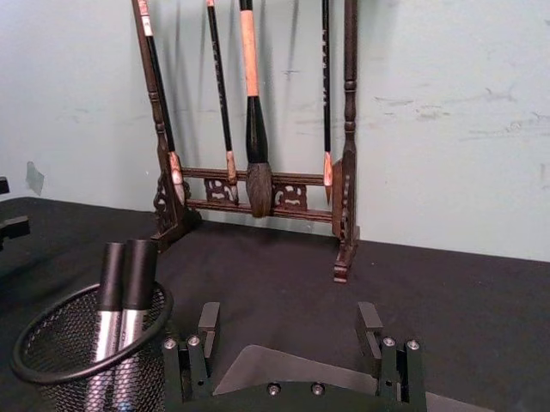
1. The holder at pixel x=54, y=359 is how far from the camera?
The holder at pixel x=54, y=359 sits about 21.2 centimeters away.
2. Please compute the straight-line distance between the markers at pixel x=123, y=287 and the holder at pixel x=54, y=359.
I'd say 5.9 centimeters.
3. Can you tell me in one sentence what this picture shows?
A dark, carved wooden rack with brushes hanging from it stands on a black surface against a pale wall, with a black mesh cup holding two black-and-silver marker-like sticks in front and the black gripper at the bottom edge.
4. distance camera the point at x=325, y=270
Its depth is about 39.3 centimeters.
